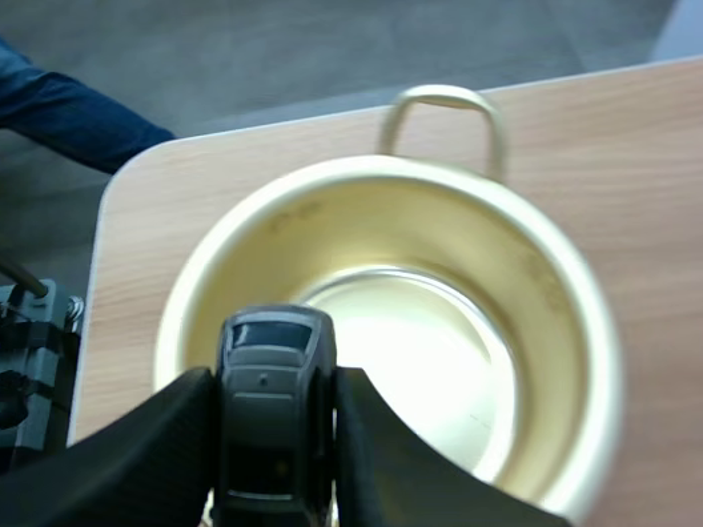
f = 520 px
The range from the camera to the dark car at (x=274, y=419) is 10.3 cm.
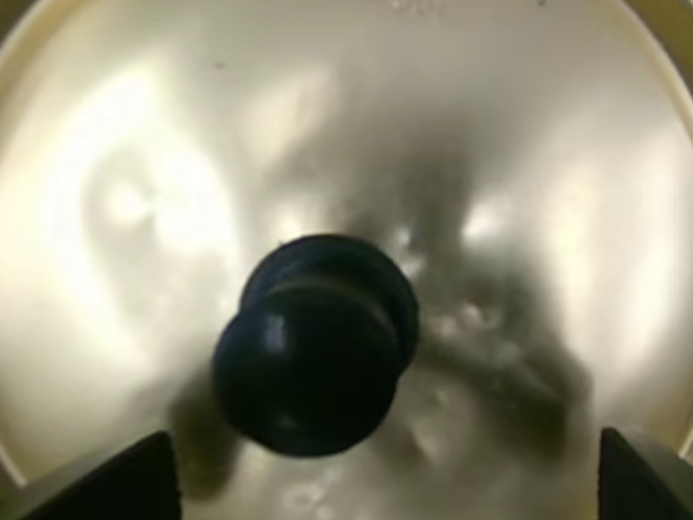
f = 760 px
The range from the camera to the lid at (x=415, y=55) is 14.2 cm.
